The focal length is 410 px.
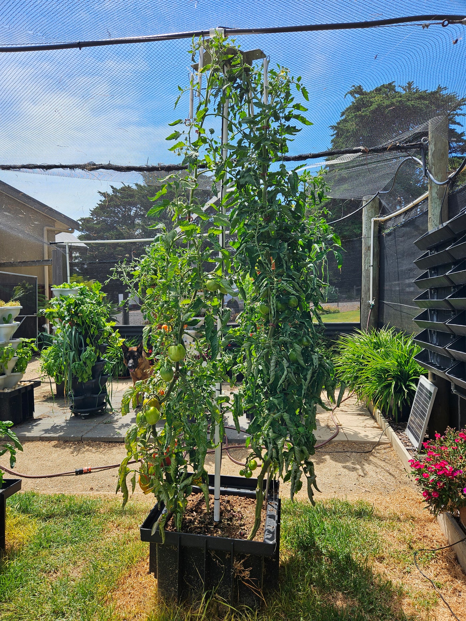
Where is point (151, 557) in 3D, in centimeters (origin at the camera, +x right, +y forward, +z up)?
(-32, 161, -97)

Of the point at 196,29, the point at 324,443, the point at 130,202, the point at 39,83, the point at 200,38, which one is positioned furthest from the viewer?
the point at 130,202

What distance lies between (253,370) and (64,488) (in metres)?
1.93

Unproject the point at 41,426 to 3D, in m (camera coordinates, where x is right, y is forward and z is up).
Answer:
(-1.80, 3.85, -1.09)

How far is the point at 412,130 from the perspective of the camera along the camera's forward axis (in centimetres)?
316

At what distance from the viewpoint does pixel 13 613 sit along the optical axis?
1.50 meters

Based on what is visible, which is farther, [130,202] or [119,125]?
[130,202]

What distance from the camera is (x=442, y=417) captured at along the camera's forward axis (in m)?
2.89

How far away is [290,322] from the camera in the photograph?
158 cm

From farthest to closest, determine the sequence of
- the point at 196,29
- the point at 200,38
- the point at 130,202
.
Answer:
the point at 130,202 → the point at 196,29 → the point at 200,38

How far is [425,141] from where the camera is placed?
10.5 feet

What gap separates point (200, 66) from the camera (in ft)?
5.16

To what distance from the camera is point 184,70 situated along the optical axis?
2.76 m

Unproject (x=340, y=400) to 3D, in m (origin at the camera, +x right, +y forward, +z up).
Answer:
(0.44, 1.70, -0.38)

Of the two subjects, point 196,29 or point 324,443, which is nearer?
point 196,29

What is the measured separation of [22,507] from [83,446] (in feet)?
3.98

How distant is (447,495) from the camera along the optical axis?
70.0 inches

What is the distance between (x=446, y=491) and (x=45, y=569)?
1759 millimetres

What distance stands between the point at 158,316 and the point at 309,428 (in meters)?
0.70

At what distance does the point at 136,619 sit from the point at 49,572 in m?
0.52

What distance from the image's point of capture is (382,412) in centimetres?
381

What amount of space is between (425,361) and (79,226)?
7443mm

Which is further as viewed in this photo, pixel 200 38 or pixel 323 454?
pixel 323 454
